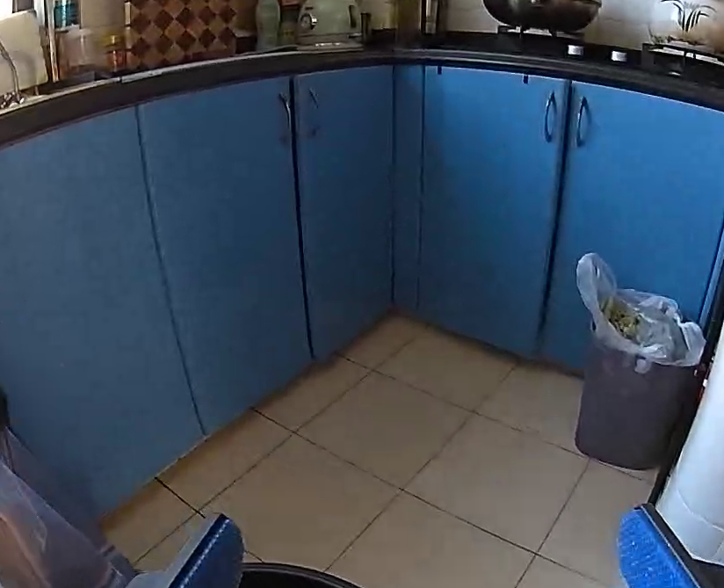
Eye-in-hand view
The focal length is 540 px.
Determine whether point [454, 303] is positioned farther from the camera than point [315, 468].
Yes.
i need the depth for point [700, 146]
About 35.9 in.
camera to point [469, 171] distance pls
About 50.1 in.
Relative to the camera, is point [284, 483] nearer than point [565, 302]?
Yes.
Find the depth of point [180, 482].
About 41.5 in.
